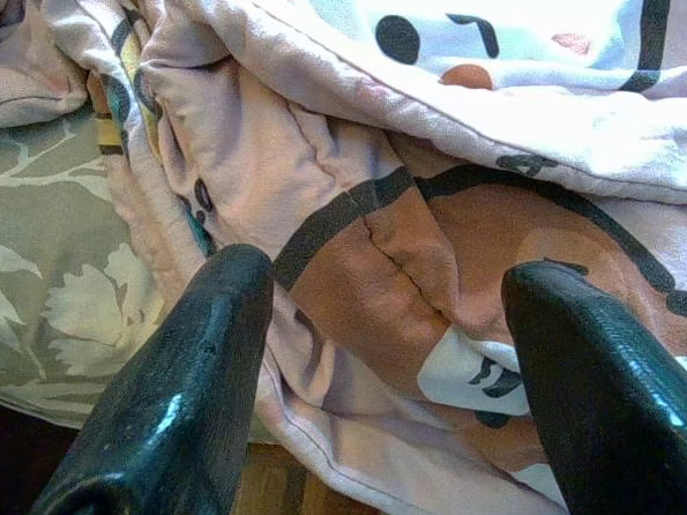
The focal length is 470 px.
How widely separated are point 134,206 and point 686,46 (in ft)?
0.795

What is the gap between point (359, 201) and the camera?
0.157m

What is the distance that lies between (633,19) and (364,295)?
173mm

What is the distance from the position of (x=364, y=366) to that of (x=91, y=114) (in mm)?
160

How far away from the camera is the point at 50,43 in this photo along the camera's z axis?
0.600 feet

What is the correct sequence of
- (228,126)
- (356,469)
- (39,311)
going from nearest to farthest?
(228,126) → (356,469) → (39,311)

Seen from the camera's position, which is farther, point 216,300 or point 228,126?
point 228,126

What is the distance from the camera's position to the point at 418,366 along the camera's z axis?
0.171m

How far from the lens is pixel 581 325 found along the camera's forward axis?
0.071 meters

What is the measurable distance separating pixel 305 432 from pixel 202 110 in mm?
122

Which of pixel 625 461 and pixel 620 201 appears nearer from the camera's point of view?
pixel 625 461

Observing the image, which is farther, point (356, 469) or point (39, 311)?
point (39, 311)

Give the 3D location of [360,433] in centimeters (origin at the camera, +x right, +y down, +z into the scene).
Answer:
(0.7, 7.0, 18.5)

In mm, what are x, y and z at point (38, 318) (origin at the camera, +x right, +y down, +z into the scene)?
(-141, 28, 216)

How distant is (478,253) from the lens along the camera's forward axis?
16.8cm

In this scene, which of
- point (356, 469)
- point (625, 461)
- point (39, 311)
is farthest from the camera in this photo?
point (39, 311)

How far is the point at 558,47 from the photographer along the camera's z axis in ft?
0.647

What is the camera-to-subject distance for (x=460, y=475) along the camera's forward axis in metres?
0.194

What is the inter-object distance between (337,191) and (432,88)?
46mm

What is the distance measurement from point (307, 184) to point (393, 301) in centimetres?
5.1

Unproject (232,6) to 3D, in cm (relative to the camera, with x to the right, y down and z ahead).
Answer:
(-3.3, -7.5, 13.7)

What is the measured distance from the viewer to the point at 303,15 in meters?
0.144

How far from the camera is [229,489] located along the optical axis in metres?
0.071
